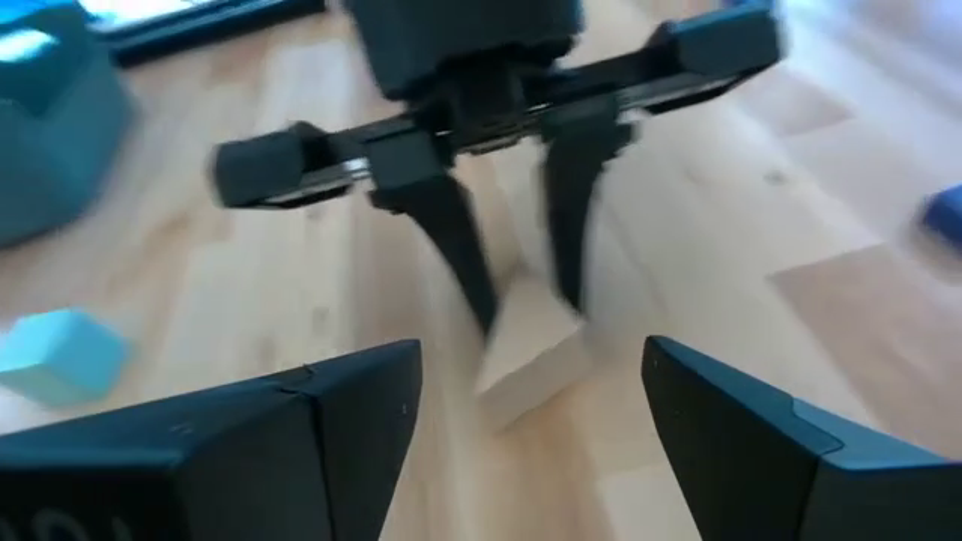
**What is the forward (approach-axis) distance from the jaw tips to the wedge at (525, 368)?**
4.7 centimeters

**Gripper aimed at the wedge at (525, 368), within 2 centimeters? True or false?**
False

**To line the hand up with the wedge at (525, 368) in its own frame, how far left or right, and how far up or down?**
Right by 0.3 centimeters; down by 3.0 centimeters

